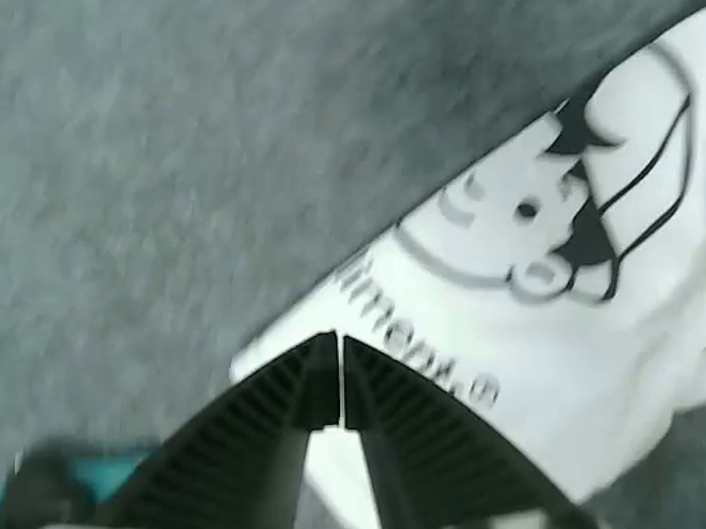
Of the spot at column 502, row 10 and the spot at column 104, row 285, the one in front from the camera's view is the spot at column 502, row 10.
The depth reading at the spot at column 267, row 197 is 250 millimetres.
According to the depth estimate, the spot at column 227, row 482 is 91 millimetres from the camera.
